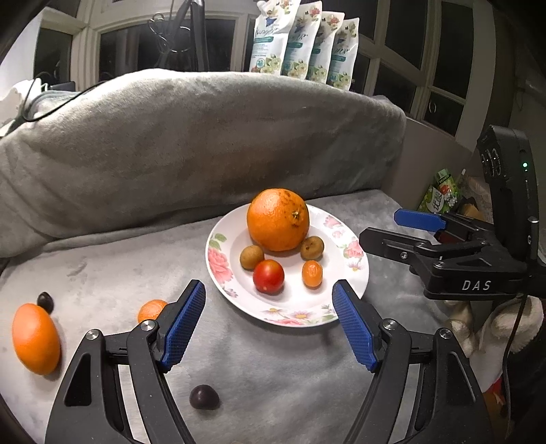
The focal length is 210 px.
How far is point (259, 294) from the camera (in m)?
0.20
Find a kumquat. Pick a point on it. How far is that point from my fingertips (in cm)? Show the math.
Where the fingertips would meet: at (268, 281), depth ≈ 13.1 cm
Kumquat: at (312, 273), depth ≈ 21.2 cm
Ahead = object depth − fingertip depth = 21.2 − 13.1 = 8.1 cm
Right of the fingertips ≈ 4.5 cm
Down from the fingertips ≈ 1.3 cm
Straight-line distance = √(ahead² + right² + down²) = √(8.1² + 4.5² + 1.3²) = 9.4 cm
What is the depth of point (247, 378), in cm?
14.3
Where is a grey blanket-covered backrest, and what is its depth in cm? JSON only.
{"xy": [191, 143], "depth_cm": 20.6}
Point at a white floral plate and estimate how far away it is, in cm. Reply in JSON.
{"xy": [354, 273], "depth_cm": 21.3}
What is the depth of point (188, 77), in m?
0.17
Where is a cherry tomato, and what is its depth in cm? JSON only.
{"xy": [268, 276], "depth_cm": 19.7}
